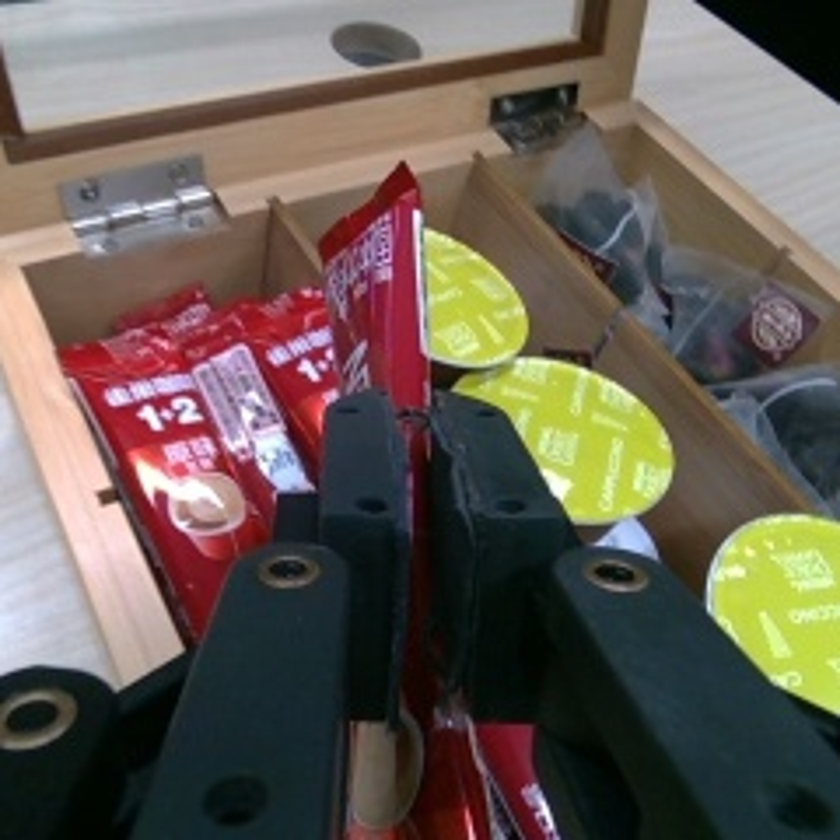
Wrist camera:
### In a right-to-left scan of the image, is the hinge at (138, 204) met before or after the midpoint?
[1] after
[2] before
[1]

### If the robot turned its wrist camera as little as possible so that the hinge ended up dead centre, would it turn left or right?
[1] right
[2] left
[2]

